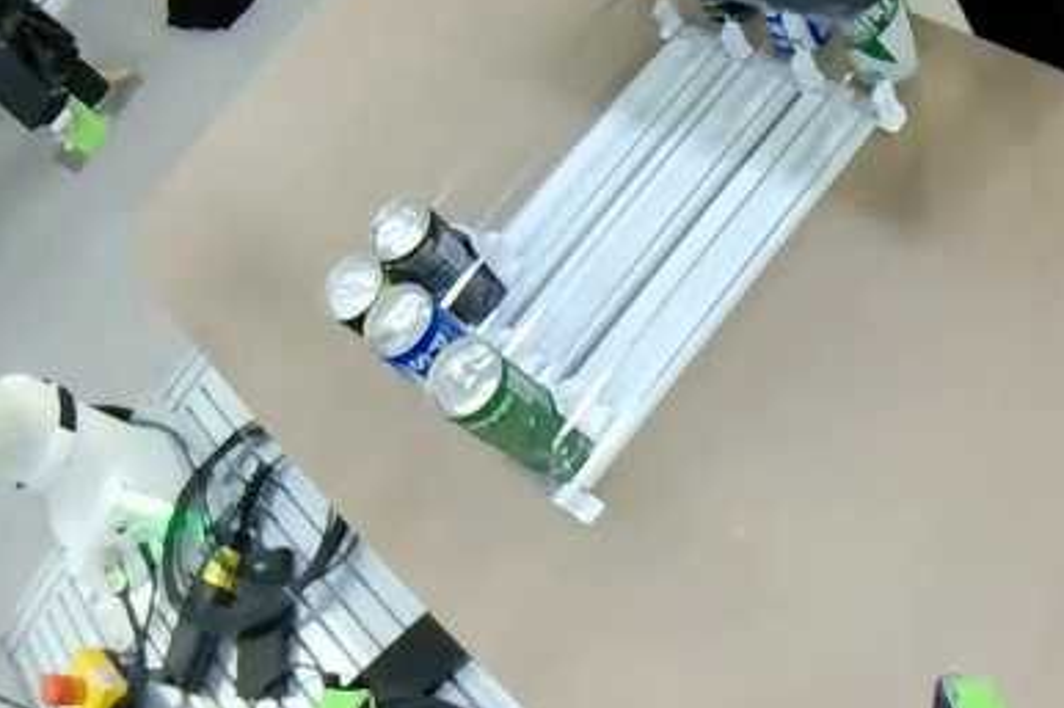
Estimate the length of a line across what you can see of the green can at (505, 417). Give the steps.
Real span ~ 4.7 cm
Edge pixels: (488, 442), (534, 380)
Span in pixels = sqrt((534 - 488)**2 + (442 - 380)**2) = 77 px
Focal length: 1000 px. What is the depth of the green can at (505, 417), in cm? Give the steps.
Depth = focal length * real span / span in pixels = 1000 * 4.7 / 77 = 61.0 cm
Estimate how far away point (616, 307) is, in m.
0.737
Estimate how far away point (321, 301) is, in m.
0.868
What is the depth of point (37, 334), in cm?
258.6
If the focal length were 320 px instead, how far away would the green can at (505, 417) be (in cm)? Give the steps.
Depth = focal length * real span / span in pixels = 320 * 4.7 / 77 = 19.5 cm
